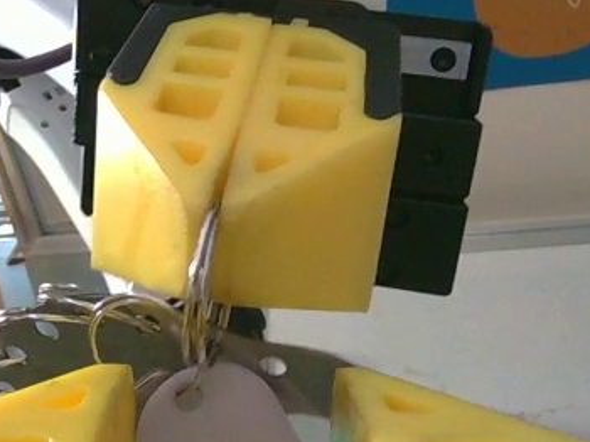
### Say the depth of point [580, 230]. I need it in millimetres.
735 mm.

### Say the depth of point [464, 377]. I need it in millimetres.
567 mm.

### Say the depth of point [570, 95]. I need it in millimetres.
713 mm.

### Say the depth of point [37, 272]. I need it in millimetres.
727 mm.

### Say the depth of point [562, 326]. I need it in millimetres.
604 mm.

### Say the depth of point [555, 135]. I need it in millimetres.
742 mm.

